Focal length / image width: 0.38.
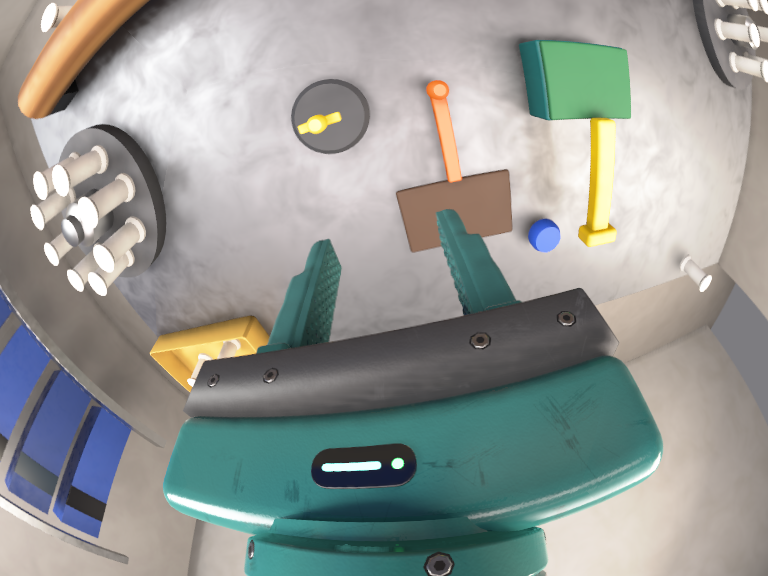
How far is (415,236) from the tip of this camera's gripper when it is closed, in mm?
268

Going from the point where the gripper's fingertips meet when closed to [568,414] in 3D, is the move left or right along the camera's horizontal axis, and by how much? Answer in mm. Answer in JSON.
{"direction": "right", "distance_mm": 30}

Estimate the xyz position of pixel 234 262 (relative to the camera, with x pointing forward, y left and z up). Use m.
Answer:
(0.441, 0.249, 0.043)

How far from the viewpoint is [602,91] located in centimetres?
22.1

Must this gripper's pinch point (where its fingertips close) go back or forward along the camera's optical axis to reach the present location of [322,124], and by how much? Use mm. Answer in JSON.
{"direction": "forward", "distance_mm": 85}

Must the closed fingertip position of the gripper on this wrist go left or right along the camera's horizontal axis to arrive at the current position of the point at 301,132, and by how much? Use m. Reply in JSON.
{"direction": "left", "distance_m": 0.083}

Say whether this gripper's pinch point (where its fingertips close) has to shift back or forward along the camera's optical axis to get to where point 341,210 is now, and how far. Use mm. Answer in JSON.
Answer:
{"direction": "forward", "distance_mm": 241}

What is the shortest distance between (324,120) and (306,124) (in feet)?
0.080

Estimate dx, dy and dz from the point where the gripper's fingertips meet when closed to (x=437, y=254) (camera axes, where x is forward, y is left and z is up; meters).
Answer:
(0.289, -0.081, 0.027)

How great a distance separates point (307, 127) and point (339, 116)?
3.4 cm

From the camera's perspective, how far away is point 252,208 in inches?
15.09

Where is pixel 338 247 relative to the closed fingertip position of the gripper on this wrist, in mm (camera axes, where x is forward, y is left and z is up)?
(279, 69, 36)

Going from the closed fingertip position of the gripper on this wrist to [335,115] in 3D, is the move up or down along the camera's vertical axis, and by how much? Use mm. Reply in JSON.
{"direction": "up", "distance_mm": 142}

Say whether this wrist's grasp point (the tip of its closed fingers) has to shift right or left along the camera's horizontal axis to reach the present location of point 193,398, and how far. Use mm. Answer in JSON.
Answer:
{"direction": "left", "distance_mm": 55}

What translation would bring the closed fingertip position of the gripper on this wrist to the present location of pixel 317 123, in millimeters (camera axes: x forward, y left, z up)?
(83, 62, 127)

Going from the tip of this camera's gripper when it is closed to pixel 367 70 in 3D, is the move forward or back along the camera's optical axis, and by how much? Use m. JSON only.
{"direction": "forward", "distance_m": 0.124}

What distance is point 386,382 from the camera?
0.188 ft

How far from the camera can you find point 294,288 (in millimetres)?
118

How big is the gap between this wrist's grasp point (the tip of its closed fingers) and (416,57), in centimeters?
27.2
